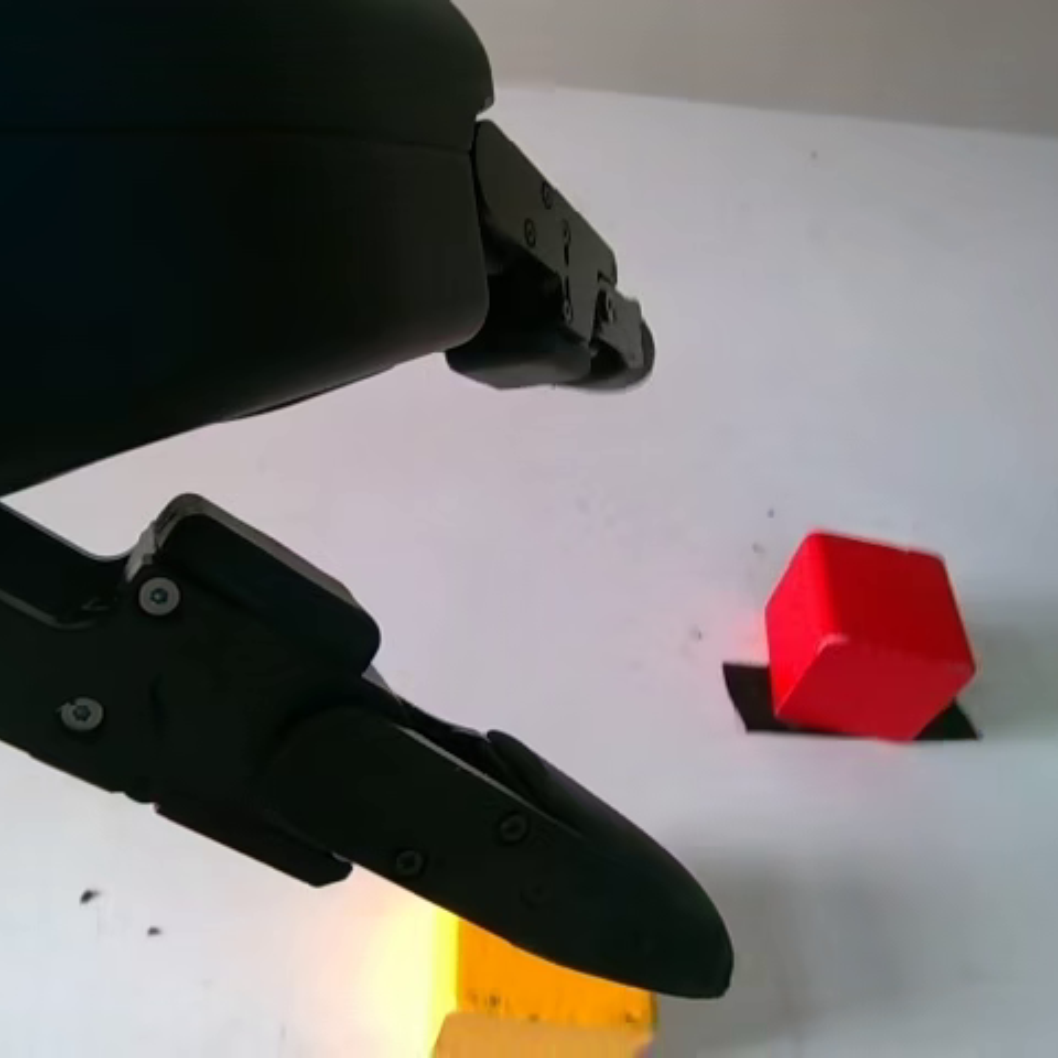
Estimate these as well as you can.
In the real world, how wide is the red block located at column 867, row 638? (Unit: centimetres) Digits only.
6.4

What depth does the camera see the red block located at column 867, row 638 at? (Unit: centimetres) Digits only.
25.7

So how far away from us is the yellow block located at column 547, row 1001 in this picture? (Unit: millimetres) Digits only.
181

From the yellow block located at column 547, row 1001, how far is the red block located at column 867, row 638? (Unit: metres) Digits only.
0.147

